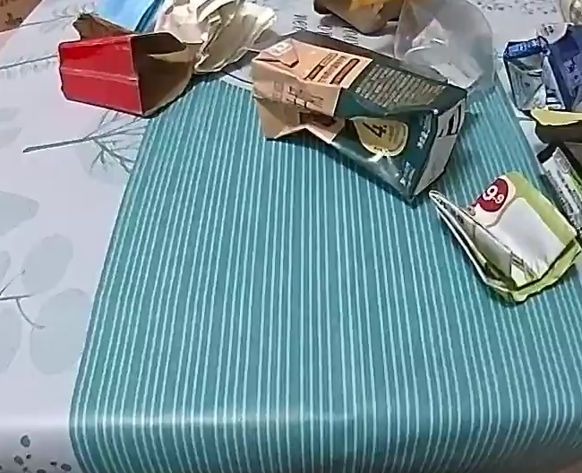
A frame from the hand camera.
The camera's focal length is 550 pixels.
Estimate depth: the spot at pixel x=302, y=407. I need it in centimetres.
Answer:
~20.7 centimetres
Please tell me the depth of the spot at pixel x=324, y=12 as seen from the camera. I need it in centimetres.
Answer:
~42.0 centimetres
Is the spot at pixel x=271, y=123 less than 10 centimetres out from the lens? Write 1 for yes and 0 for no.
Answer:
0
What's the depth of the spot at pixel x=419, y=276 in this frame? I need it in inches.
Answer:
~9.8 inches
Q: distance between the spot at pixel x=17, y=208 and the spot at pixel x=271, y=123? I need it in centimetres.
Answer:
~15.3 centimetres
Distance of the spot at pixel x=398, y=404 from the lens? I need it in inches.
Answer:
~8.1 inches
